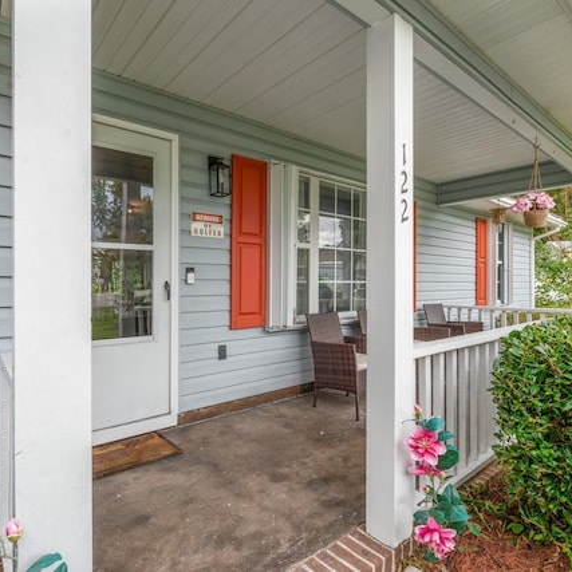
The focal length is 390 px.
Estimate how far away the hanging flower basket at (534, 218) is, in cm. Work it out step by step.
Opposite edges: (522, 215), (548, 215)
True size ≈ 23.7 cm
Size in pixels = 548 - 522 = 26 px
Distance = focal length * true size / size in pixels = 390 * 23.7 / 26 = 355.5 cm
